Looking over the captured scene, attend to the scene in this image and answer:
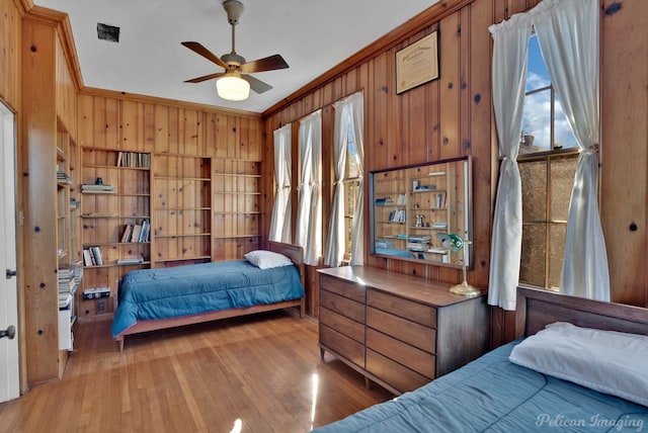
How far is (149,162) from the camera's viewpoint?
4.73m

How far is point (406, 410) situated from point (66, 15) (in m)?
3.47

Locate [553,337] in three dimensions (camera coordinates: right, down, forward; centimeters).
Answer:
(104, 55, 160)

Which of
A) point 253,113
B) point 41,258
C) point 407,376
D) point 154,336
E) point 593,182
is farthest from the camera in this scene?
point 253,113

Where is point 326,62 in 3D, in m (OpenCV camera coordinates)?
(0.03, -1.57, 3.59)

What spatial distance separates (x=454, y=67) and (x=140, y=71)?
3.19 meters

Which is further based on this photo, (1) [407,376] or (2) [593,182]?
(1) [407,376]

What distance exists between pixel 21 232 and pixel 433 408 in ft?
9.86

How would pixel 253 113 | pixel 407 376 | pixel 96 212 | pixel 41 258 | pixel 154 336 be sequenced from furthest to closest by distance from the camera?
pixel 253 113 > pixel 96 212 > pixel 154 336 > pixel 41 258 > pixel 407 376

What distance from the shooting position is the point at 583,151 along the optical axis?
1.85 metres

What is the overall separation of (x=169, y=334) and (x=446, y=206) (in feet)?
10.4

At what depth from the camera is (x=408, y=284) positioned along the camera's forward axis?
2.53 metres

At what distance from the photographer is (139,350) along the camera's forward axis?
339 cm

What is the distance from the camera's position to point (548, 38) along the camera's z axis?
6.53 feet

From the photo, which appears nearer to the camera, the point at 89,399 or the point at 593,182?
the point at 593,182

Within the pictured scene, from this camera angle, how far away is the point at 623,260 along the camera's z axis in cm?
175

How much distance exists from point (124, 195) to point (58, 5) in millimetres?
2564

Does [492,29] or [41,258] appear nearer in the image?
[492,29]

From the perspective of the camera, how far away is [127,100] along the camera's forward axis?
4.62 meters

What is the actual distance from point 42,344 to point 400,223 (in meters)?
2.98

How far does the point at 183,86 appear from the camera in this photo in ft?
14.0

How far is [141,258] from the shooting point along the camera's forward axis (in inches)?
187

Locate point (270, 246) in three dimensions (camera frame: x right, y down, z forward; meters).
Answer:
(-0.79, 0.44, 5.23)
